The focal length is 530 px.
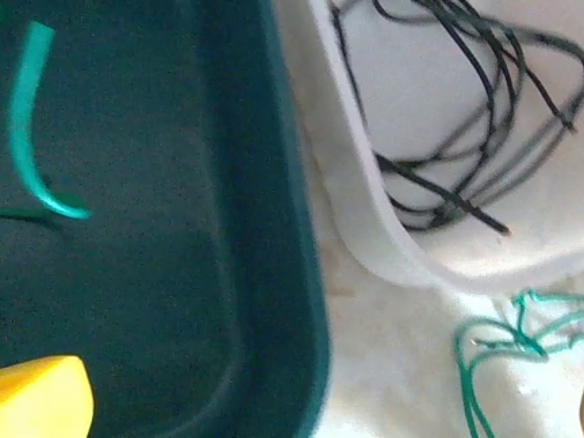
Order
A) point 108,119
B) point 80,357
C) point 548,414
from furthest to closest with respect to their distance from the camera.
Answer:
1. point 548,414
2. point 108,119
3. point 80,357

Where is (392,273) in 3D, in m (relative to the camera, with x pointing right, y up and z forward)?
(0.044, -0.024, 0.232)

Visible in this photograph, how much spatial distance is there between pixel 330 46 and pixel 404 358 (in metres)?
0.144

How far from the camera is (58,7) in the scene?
231 mm

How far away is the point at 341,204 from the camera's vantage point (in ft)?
0.749

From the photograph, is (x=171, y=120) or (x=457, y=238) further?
(x=457, y=238)

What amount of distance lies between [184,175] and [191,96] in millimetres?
37

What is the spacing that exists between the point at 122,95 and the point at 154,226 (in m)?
0.059

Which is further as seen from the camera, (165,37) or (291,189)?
(165,37)

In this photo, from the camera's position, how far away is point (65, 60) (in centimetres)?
22.7

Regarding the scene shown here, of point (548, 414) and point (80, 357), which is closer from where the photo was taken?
point (80, 357)

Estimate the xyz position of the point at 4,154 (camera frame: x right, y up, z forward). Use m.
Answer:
(-0.110, 0.025, 0.211)

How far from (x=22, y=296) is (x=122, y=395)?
52 mm

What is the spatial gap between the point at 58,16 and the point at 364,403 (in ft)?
0.699

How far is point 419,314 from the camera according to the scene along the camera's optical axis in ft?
0.837

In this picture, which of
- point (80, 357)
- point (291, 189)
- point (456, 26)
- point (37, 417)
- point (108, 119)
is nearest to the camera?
point (37, 417)

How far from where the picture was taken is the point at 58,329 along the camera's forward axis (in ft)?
0.669

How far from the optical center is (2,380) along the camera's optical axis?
8.6 cm

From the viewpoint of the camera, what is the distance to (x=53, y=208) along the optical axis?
0.211m

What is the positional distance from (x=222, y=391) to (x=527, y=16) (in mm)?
255

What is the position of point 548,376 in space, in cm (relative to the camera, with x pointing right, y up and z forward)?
(13.3, -8.2, 27.0)

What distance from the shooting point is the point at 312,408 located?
0.531 ft

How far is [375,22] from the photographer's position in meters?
0.286
